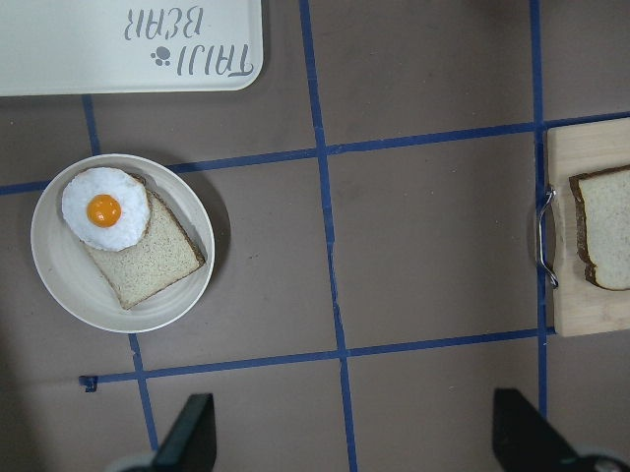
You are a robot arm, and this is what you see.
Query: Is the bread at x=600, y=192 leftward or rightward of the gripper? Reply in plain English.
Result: The bread at x=600, y=192 is positioned to the gripper's right.
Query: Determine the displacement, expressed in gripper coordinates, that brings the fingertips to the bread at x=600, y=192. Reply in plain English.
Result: Go 0.286 m to the right, 0.068 m up and 0.331 m forward.
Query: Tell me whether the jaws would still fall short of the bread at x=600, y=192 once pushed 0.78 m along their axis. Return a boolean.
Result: False
